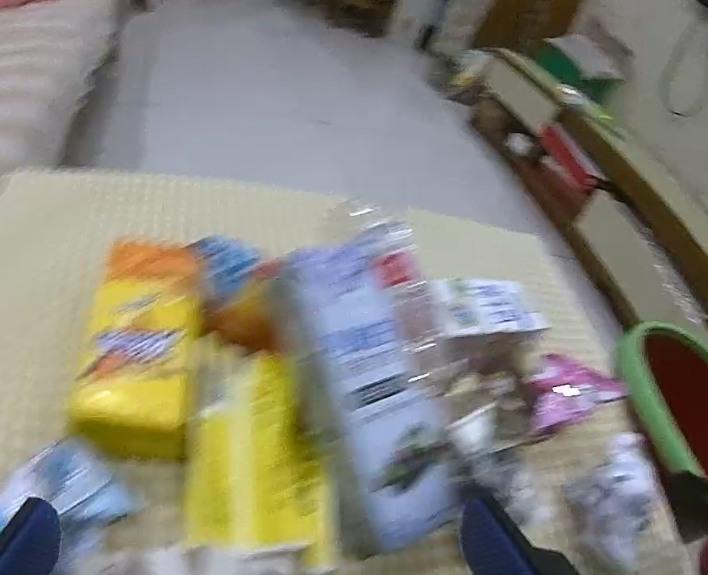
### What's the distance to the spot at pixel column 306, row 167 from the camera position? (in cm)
137.3 centimeters

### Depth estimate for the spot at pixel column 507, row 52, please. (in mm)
1904 millimeters

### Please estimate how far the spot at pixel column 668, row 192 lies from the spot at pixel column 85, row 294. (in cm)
160.2 centimeters

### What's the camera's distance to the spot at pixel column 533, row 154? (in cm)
176.7 centimeters

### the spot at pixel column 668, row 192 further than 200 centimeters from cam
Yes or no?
no

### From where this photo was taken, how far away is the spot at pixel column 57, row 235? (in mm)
313 millimeters

